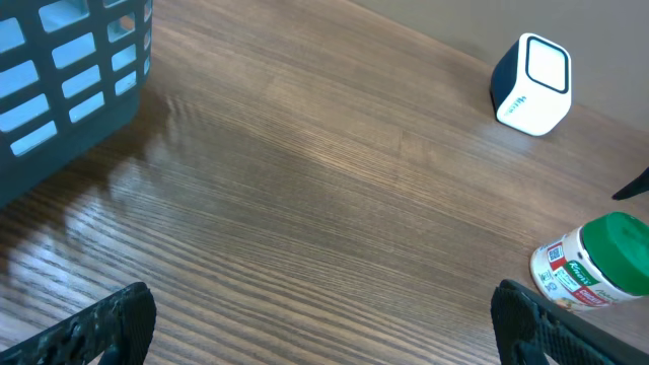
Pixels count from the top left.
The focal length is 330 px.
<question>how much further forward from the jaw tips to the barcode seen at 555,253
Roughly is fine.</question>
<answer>Around 17cm</answer>
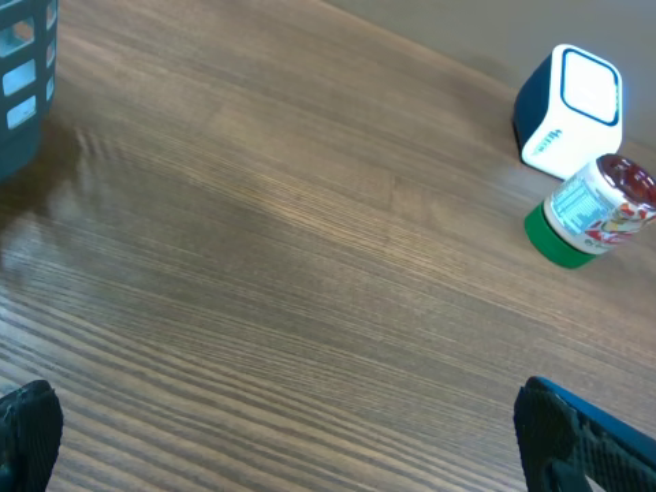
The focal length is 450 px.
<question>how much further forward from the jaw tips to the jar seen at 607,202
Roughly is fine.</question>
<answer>Around 26cm</answer>
